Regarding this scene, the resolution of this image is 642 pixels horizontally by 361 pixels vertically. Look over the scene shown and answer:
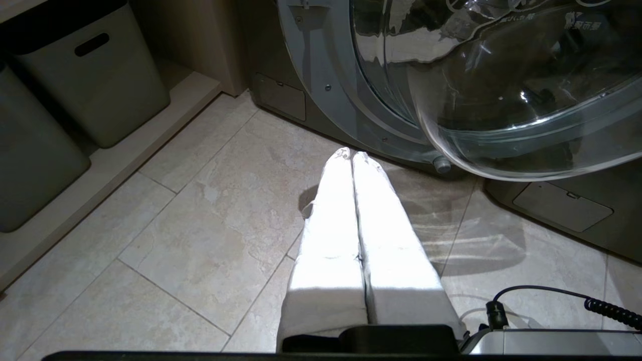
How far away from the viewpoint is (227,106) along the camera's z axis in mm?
1024

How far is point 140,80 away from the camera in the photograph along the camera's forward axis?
2.780ft

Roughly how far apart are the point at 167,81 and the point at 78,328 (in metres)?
0.714

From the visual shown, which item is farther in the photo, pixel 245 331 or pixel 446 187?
pixel 446 187

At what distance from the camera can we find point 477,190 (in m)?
0.869

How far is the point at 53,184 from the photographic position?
78.2cm

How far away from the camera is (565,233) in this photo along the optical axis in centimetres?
80.4

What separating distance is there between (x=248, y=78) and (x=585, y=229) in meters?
0.976

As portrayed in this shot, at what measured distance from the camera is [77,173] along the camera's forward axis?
81.9 centimetres

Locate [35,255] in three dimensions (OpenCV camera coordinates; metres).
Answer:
(-0.656, 0.174, 0.756)

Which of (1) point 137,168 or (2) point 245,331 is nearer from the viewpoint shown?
(2) point 245,331

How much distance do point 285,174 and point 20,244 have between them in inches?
24.88

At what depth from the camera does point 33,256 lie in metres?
0.754

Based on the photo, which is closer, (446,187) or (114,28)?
(114,28)

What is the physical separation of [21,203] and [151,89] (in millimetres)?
400

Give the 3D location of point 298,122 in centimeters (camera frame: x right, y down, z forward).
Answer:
(-6.4, -17.7, 98.7)

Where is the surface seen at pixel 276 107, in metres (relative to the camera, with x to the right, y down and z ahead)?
(-0.126, -0.216, 0.958)

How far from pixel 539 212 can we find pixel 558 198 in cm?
6.7

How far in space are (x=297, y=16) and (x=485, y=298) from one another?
2.286 ft

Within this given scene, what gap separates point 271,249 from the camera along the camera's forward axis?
2.555ft

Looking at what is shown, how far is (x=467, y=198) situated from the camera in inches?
33.75
